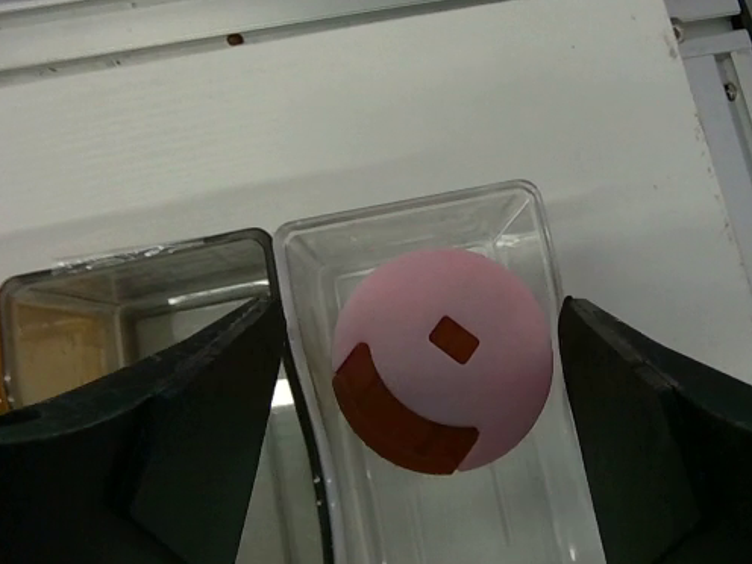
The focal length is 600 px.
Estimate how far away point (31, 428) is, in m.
0.067
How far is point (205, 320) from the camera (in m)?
0.230
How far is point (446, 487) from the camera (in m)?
0.219
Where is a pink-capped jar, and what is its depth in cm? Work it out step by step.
Position in the image: (441, 355)
Endpoints: (442, 247), (442, 473)
Size in pixels = 473 - 247 = 226 px
Actual size: about 4.6 cm
Distance from the camera = focal length * actual size / size in pixels = 600 * 4.6 / 226 = 12.2 cm
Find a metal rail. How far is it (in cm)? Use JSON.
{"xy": [319, 0], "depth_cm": 27.7}
